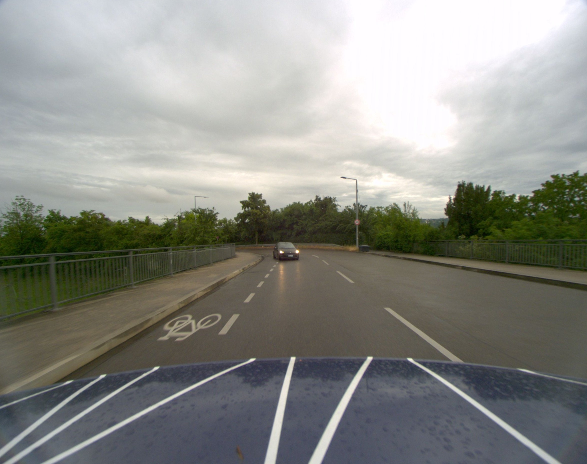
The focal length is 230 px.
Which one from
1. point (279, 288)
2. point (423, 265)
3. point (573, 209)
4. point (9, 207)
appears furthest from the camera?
point (9, 207)

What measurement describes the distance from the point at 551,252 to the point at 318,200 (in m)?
32.0

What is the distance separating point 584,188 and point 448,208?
28.9 feet

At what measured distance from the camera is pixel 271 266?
1505cm

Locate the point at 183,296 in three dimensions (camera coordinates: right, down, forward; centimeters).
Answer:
(-313, 185, 640)

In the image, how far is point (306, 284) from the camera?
843cm

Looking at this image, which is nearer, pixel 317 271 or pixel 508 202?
pixel 317 271

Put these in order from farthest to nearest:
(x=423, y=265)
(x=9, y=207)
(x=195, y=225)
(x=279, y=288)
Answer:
1. (x=9, y=207)
2. (x=195, y=225)
3. (x=423, y=265)
4. (x=279, y=288)

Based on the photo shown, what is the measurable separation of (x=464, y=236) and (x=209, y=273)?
64.3 feet

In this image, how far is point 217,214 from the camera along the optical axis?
2718cm

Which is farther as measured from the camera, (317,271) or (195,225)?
(195,225)

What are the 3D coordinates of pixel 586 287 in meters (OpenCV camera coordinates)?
(8.71, 1.66, 6.68)

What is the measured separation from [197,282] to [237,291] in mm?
2018

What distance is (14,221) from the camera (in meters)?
40.6

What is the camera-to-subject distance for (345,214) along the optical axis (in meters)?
32.2

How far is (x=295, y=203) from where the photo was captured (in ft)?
158

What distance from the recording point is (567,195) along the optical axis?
1549 centimetres

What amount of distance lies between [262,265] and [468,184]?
1991 cm

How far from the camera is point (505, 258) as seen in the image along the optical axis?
11.8 m

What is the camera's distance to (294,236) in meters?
41.2

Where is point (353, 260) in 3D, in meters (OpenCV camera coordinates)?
(4.64, 2.19, 17.52)

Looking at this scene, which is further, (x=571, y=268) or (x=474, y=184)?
(x=474, y=184)

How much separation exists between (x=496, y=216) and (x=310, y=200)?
36.7 m
